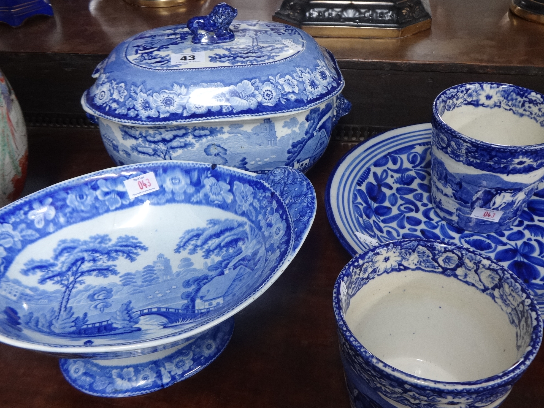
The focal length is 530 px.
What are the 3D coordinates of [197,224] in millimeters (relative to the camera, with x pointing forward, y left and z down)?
(565, 79, 22)

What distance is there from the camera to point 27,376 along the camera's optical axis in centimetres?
48

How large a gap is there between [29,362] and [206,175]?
244 mm

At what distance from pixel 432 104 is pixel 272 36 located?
21 cm

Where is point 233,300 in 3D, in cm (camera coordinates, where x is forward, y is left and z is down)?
(47, 3, 9)

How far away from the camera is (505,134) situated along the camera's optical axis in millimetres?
614

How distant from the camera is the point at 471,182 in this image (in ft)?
1.74

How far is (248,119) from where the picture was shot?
0.54 meters

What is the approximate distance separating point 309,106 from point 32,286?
1.07 ft

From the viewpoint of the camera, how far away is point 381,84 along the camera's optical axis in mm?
715

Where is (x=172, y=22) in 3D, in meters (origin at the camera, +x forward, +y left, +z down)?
(0.84, 0.16, -0.29)

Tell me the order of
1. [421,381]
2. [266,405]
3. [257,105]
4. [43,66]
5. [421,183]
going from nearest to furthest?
1. [421,381]
2. [266,405]
3. [257,105]
4. [421,183]
5. [43,66]

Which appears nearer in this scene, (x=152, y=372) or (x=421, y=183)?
(x=152, y=372)

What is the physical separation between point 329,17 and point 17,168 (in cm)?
47

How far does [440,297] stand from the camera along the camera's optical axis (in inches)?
16.8

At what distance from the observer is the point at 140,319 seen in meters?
0.49

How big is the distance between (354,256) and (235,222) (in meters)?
0.17

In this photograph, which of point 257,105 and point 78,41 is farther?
point 78,41

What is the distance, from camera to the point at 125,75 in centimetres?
56

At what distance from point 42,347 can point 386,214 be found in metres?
0.38

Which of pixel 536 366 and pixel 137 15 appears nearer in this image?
pixel 536 366

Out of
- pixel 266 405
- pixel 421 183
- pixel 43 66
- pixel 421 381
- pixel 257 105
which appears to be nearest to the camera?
pixel 421 381

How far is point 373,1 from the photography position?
0.76 metres
